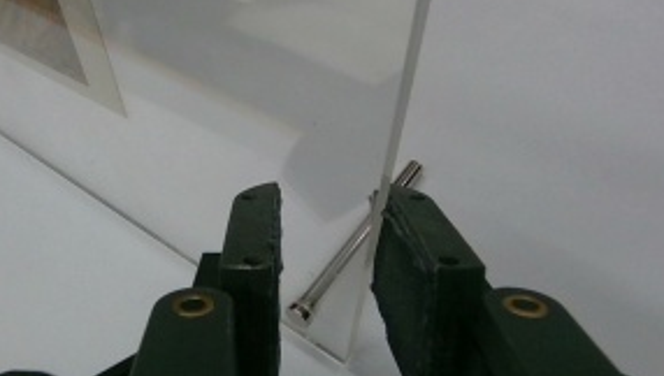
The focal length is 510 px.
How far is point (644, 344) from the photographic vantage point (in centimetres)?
14.2

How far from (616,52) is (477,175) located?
0.261 ft

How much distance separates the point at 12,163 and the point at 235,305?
15.9 centimetres

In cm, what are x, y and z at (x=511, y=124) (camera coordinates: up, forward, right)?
(2.2, 18.4, 6.3)

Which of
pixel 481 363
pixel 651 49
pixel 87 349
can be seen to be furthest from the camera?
pixel 651 49

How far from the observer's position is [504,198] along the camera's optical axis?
16.7 centimetres

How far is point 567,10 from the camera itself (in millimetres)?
214

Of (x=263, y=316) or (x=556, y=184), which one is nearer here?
(x=263, y=316)

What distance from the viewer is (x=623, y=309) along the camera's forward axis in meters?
0.15

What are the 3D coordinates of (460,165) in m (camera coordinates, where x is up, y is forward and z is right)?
(0.007, 0.175, 0.043)

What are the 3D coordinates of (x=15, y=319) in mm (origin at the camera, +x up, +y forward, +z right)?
(-42, 152, -101)

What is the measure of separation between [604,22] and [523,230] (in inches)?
4.11

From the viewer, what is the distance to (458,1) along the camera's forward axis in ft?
0.72

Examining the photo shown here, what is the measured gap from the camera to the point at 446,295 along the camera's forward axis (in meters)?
0.07

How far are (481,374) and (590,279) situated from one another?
9.5cm

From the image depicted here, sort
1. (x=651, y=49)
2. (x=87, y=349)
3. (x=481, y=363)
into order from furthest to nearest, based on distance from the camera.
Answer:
(x=651, y=49), (x=87, y=349), (x=481, y=363)

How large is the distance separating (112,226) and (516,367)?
5.75 inches

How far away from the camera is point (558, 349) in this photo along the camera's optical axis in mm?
63

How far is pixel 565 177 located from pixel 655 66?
6.3cm

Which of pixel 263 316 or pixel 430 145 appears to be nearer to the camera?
pixel 263 316

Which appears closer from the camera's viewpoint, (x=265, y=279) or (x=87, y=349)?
(x=265, y=279)

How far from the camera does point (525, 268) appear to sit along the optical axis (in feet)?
0.51

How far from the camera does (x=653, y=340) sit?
14.2 centimetres
